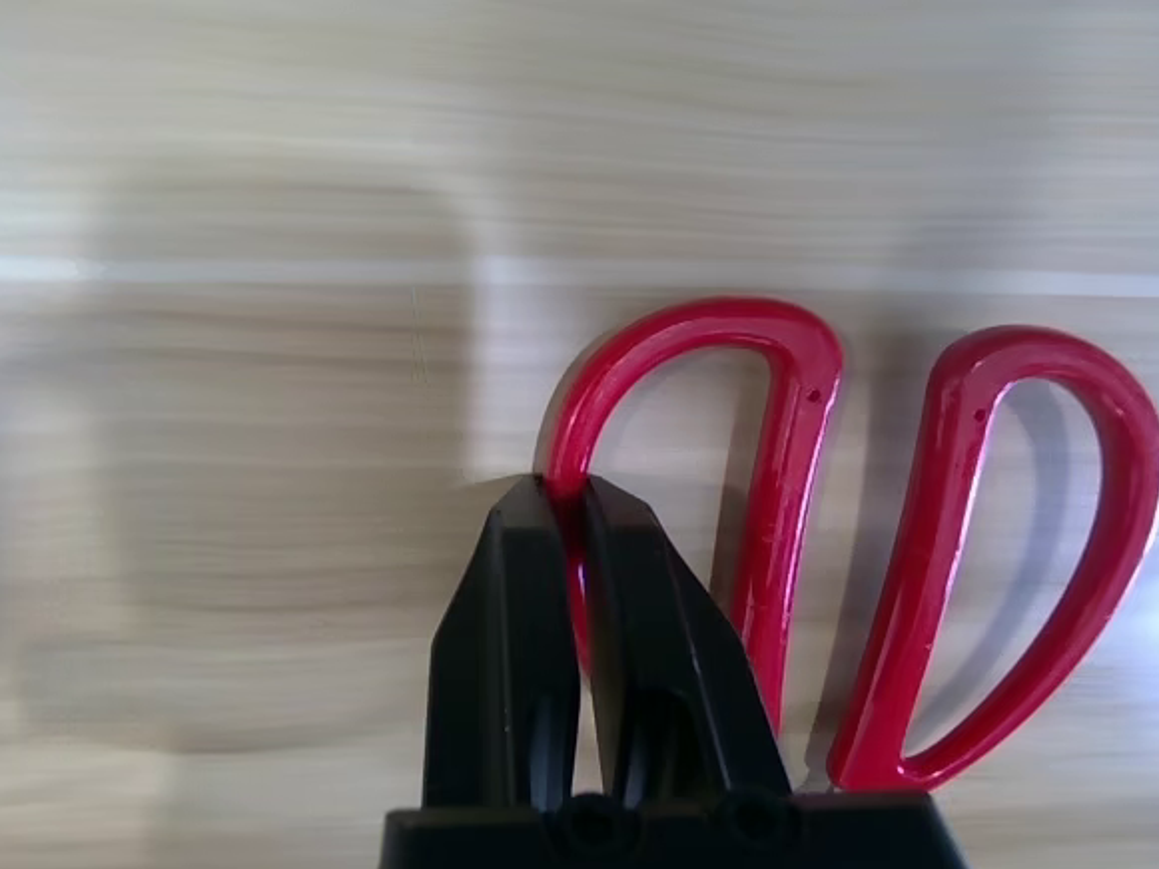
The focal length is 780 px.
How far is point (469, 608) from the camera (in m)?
0.103
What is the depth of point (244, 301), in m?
0.129
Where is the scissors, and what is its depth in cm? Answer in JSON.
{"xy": [980, 367], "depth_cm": 13.8}
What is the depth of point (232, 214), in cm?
12.6
